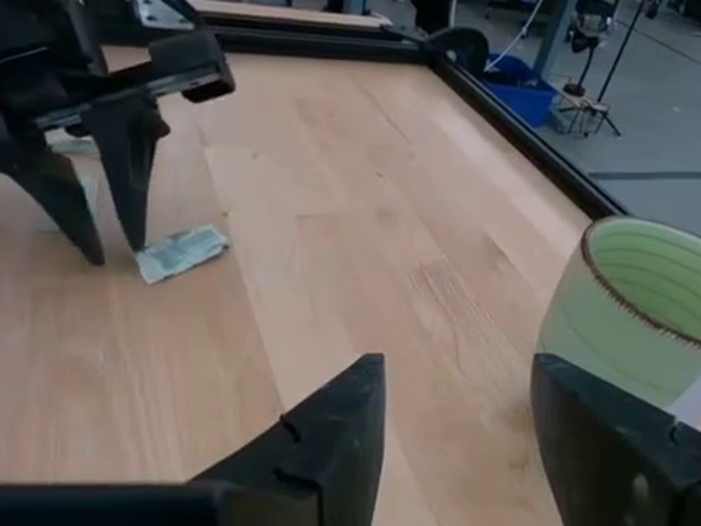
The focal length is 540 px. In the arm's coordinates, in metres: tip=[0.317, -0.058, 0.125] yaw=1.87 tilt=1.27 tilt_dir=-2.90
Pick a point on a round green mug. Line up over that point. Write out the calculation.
Round green mug: at (688, 290)
Where the gripper would land: below the image
Error right in the image: about 0.139 m
Error up in the image: about 0.127 m
Image right, in the arm's axes = (cos(yaw), sin(yaw)) = (cos(1.87), sin(1.87)) = (-0.295, 0.956)
Image up, in the arm's axes = (-sin(yaw), cos(yaw)) = (-0.956, -0.295)
Move = error right * image right + error up * image up = 0.139 * (-0.295, 0.956) + 0.127 * (-0.956, -0.295) = (-0.162, 0.095) m
New position = tip + move = (0.317, -0.058) + (-0.162, 0.095) = (0.155, 0.037) m
Length of the move = sqrt((-0.162)^2 + 0.095^2) = 0.188 m
Already lined up (within 0.02 m)? 0.188 >= 0.02, so no
